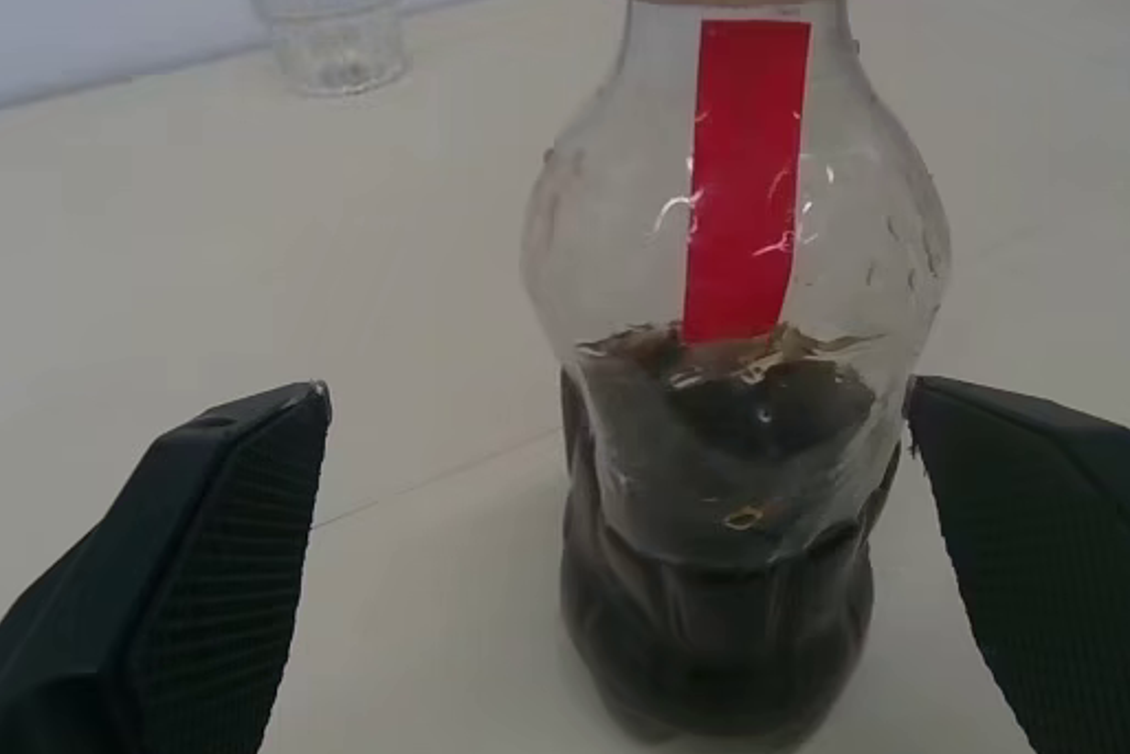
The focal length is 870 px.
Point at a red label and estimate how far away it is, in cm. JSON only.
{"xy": [752, 89], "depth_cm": 9.2}
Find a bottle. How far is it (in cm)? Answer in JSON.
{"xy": [737, 238], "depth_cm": 10.2}
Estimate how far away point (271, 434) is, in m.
0.085
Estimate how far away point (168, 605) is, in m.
0.063
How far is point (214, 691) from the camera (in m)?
0.070
